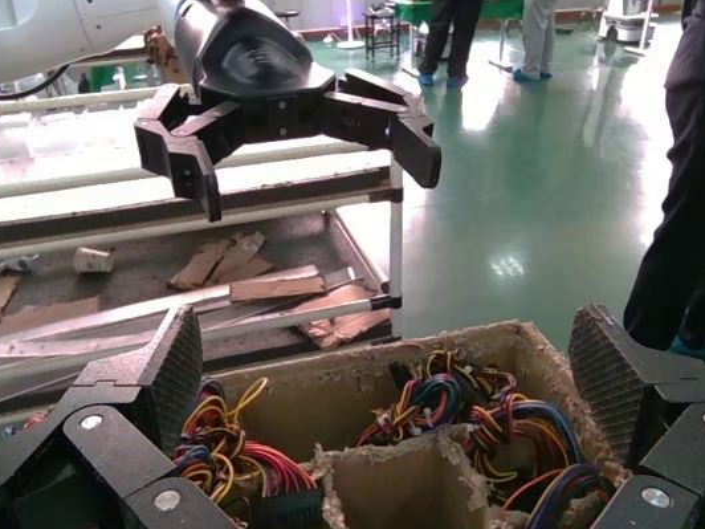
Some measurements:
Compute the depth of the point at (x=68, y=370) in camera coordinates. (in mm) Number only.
1246
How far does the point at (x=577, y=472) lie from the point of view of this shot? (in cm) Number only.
34.3
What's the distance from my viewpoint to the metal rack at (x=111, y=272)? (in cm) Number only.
162.7
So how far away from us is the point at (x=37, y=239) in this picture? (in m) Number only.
1.044
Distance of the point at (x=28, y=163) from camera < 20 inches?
nope
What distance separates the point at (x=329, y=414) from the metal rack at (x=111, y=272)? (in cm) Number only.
133.3
